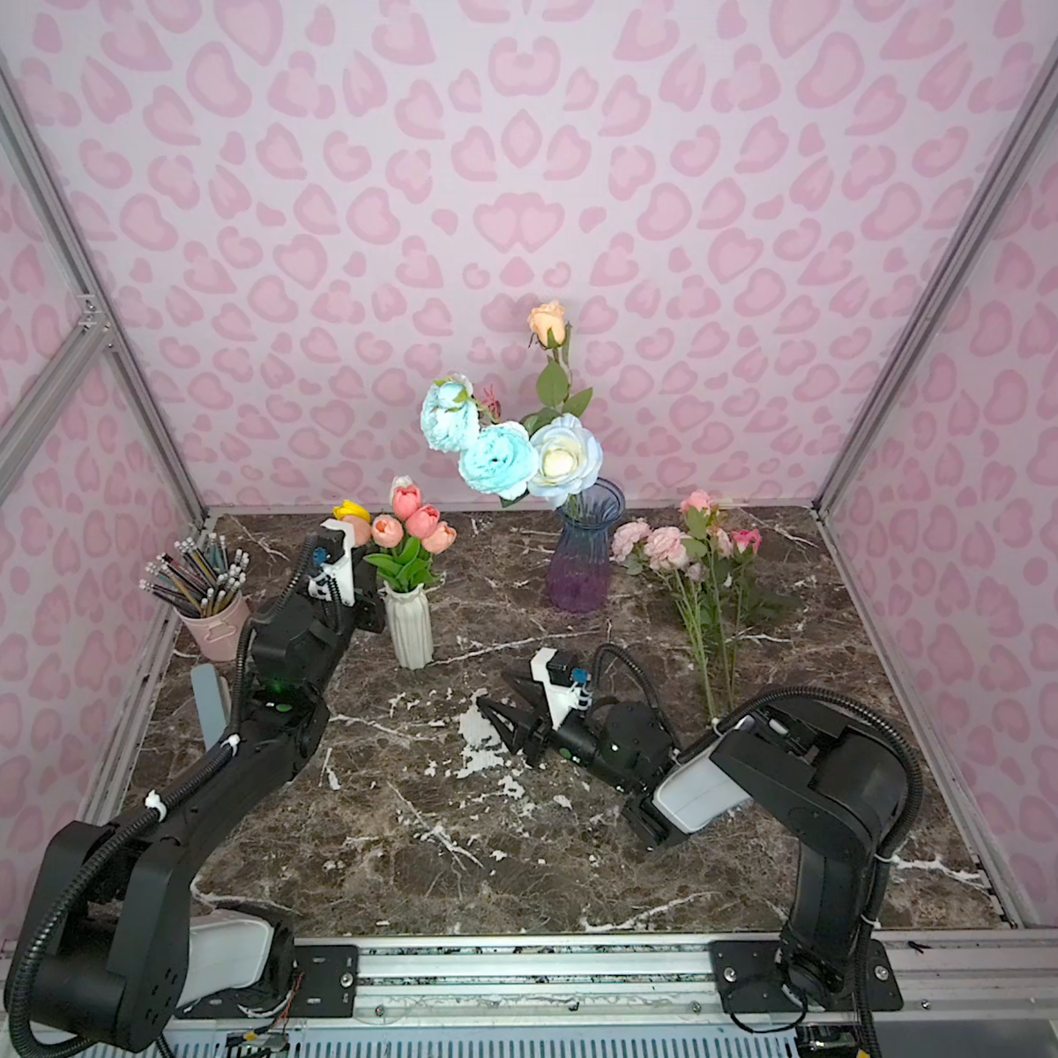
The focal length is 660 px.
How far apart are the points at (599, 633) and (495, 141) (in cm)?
70.2
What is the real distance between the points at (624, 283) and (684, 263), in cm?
8.5
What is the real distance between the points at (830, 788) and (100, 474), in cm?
101.1
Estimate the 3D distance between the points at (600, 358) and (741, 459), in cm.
34.9
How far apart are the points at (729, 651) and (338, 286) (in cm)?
79.9
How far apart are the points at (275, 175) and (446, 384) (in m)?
0.475
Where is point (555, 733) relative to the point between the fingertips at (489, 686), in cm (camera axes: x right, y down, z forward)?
7.7, 4.5, -5.9
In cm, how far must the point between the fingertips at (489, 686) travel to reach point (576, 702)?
12.3
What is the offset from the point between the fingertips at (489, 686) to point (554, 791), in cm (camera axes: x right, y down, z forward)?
8.8, 15.3, 5.6
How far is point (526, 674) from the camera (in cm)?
83.9
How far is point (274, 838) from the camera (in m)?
0.858
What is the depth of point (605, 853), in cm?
84.2
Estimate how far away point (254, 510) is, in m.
1.265
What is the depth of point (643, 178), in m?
0.852
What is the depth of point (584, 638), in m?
1.053
